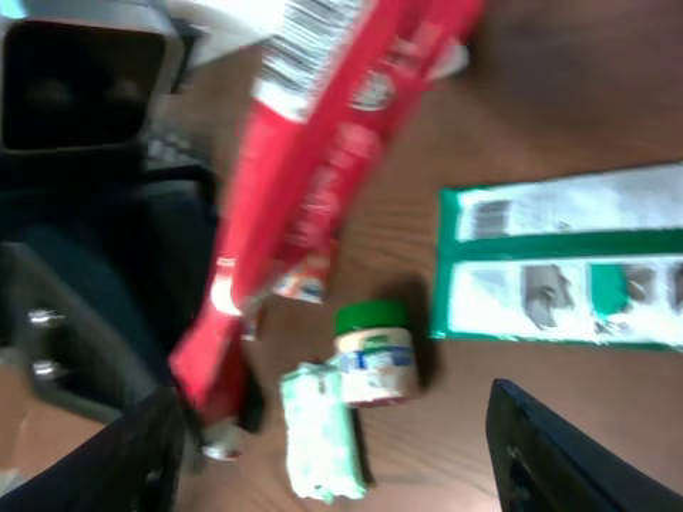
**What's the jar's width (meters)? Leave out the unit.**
0.06

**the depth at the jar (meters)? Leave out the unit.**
0.38

